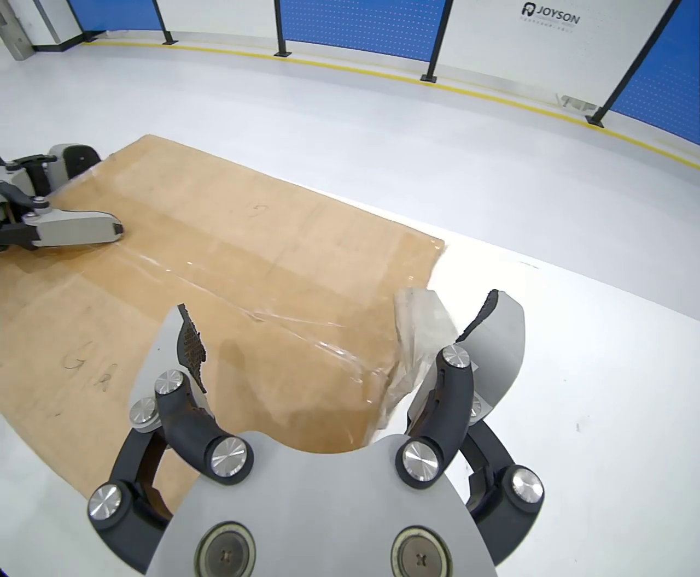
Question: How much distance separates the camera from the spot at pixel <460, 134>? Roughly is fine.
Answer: approx. 178 centimeters

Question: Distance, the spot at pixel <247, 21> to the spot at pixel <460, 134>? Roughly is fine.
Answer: approx. 233 centimeters

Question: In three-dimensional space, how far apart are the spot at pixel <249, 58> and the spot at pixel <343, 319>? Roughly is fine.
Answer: approx. 324 centimeters

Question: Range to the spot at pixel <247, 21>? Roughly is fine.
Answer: approx. 238 centimeters

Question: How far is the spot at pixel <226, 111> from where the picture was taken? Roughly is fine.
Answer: approx. 189 centimeters

